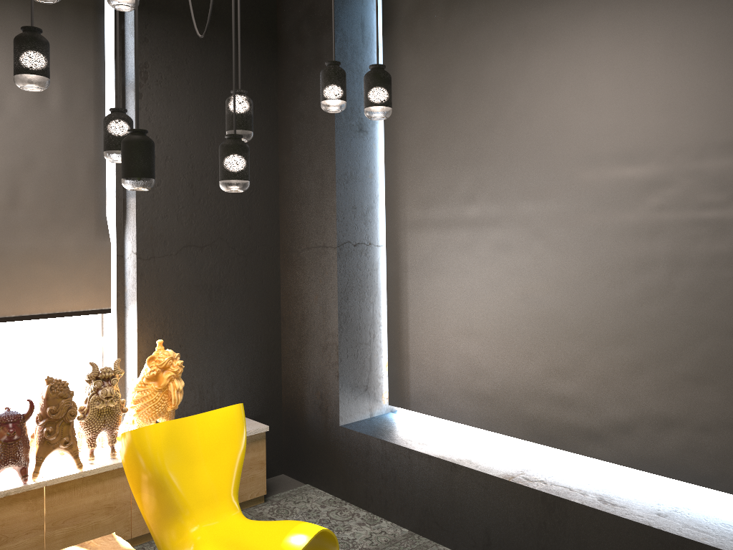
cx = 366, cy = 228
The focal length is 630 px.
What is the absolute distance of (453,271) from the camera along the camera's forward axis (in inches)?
161

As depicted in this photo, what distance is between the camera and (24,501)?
325cm

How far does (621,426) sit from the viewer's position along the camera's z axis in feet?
10.7

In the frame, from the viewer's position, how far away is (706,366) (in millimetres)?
2957

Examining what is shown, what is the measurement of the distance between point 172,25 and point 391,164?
177 centimetres

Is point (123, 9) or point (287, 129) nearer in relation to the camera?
point (287, 129)

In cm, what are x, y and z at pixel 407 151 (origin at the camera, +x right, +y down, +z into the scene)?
(29, -54, 441)

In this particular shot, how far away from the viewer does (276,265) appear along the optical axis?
15.7 feet

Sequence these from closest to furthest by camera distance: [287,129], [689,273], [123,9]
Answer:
[689,273], [287,129], [123,9]

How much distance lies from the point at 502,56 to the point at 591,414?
211 centimetres

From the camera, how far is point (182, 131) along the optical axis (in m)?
4.31

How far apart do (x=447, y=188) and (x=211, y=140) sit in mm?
1687

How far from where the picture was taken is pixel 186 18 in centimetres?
435

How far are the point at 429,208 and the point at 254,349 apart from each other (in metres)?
1.66

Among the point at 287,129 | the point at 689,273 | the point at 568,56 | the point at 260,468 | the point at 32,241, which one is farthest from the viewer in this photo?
the point at 287,129

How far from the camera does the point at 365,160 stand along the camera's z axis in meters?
4.50

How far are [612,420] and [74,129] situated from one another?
143 inches

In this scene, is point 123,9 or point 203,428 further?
point 123,9

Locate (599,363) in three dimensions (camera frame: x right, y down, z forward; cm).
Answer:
(123, 71, 335)

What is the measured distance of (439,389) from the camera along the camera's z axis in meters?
4.19

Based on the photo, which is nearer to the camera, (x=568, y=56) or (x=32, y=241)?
(x=568, y=56)

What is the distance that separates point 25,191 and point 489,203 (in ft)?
9.29

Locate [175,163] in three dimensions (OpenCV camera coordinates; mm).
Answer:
(-1291, -441, 4267)
